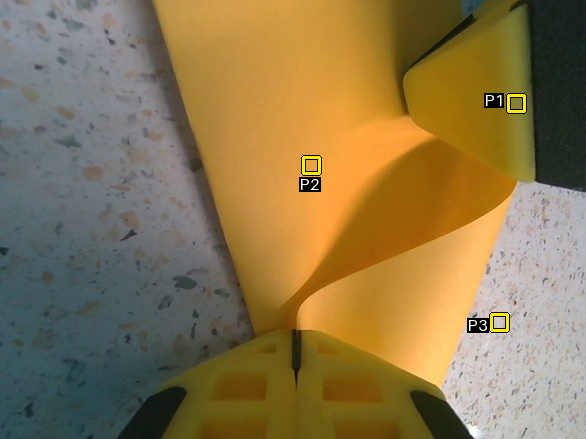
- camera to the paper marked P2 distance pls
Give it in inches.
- About 3.5 inches.
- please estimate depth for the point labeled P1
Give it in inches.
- About 2.7 inches.
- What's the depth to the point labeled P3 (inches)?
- About 5.8 inches.
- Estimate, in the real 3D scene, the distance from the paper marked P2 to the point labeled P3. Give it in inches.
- About 4.5 inches.
